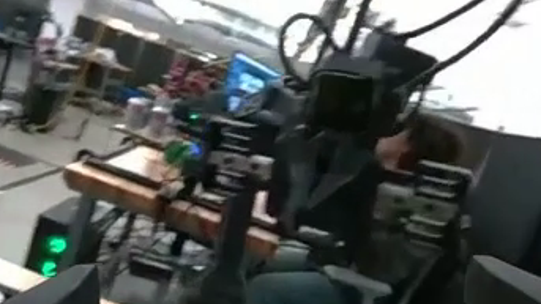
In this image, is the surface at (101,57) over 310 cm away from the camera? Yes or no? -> yes
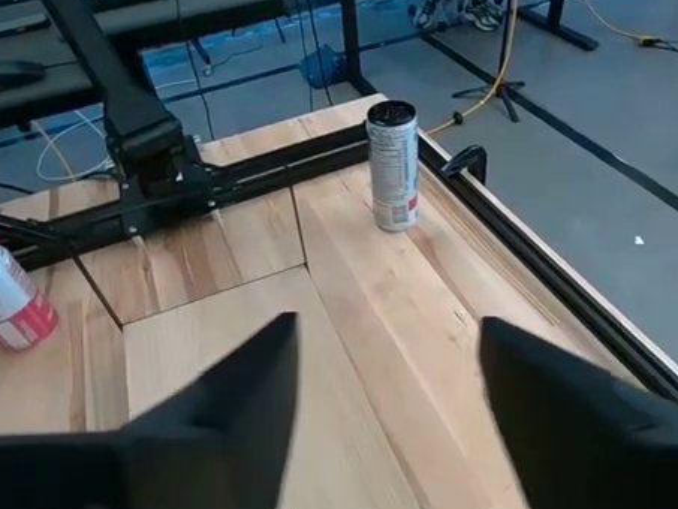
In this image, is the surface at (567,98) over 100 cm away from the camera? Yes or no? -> yes
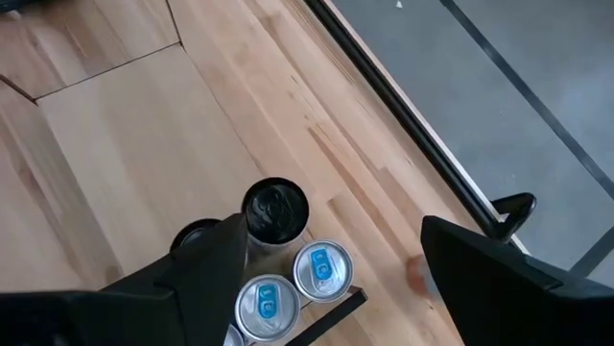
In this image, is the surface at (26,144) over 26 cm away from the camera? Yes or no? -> yes
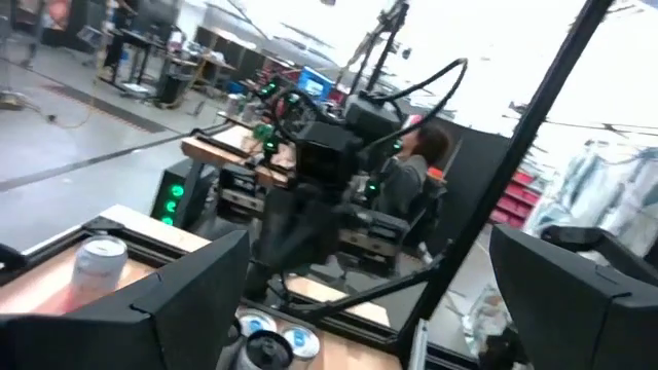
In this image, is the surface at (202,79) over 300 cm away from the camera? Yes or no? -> yes
